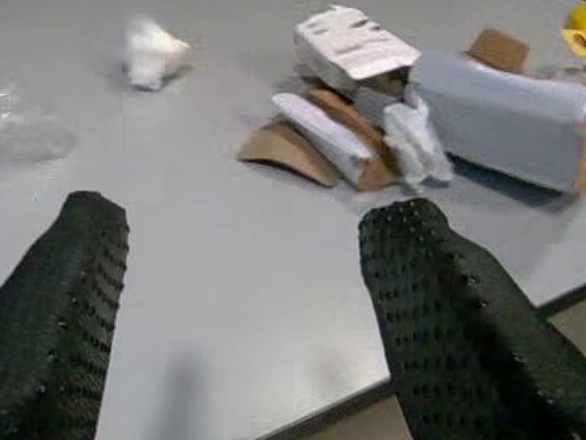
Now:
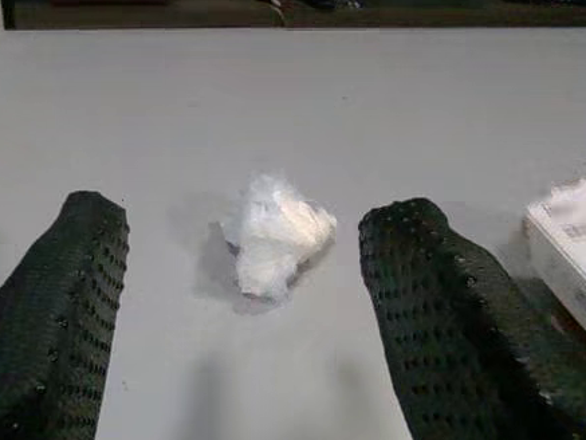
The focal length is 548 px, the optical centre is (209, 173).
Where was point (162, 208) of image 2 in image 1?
[76, 59]
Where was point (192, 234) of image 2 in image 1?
[97, 68]
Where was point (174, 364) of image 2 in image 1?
[92, 116]
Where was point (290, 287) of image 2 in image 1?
[160, 86]
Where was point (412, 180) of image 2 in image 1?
[245, 38]
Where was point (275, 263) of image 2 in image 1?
[148, 65]
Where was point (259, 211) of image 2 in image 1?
[135, 36]
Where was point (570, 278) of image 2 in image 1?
[314, 56]
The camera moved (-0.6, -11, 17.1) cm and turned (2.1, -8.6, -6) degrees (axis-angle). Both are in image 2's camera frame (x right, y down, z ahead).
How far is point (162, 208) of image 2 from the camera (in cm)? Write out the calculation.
In image 1: (76, 59)
Lens distortion: small
Corrected for the turn = (76, 59) rotated by (-2.1, 8.6, 6) degrees = (172, 74)
Disparity in y = 74 - 208 = -134 px
Pixels from centre = 74 - 173 = -99 px
Depth = (focal length * move down - pixels from centre * move ahead) / disparity = (548 * (-11) - (-99) * 17.1) / (-134) = (-6028 - (-1692.9)) / (-134) = -4335.1 / (-134) = 32.4 cm
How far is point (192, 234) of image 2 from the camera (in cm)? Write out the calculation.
In image 1: (97, 68)
Lens distortion: small
Corrected for the turn = (97, 68) rotated by (-2.1, 8.6, 6) degrees = (191, 84)
Disparity in y = 84 - 234 = -150 px
Pixels from centre = 84 - 173 = -89 px
Depth = (focal length * move down - pixels from centre * move ahead) / disparity = (548 * (-11) - (-89) * 17.1) / (-150) = (-6028 - (-1521.9)) / (-150) = -4506.1 / (-150) = 30.0 cm
